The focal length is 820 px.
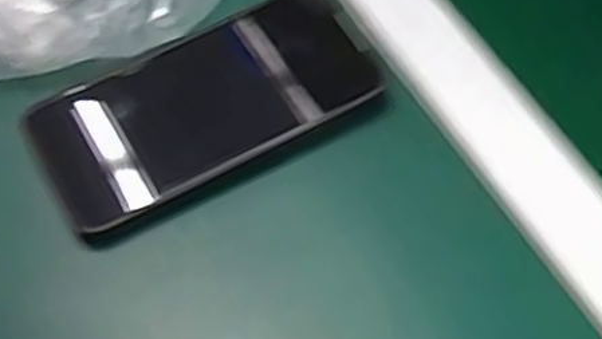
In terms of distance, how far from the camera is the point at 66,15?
429mm

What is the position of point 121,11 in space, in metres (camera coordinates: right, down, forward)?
(-0.089, -0.078, 0.425)

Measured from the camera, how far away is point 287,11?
0.422m

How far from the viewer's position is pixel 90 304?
447mm

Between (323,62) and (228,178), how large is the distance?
0.082 m

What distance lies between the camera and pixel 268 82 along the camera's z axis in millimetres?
417

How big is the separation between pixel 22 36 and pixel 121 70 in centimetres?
4.8

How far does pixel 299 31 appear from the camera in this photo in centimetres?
42.0

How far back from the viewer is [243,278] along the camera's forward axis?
0.441 metres

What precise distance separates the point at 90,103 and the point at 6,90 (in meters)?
0.047

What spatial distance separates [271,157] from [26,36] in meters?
0.133

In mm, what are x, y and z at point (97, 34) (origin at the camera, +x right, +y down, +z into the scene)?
(-100, -66, 420)

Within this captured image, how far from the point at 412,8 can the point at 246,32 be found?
92 millimetres

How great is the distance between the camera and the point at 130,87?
1.349 feet

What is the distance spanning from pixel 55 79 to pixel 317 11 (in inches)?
5.23

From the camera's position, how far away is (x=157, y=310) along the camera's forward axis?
0.455 metres

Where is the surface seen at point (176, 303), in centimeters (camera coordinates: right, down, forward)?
(-6.7, 7.3, 44.6)

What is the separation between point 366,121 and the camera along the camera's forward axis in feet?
1.316
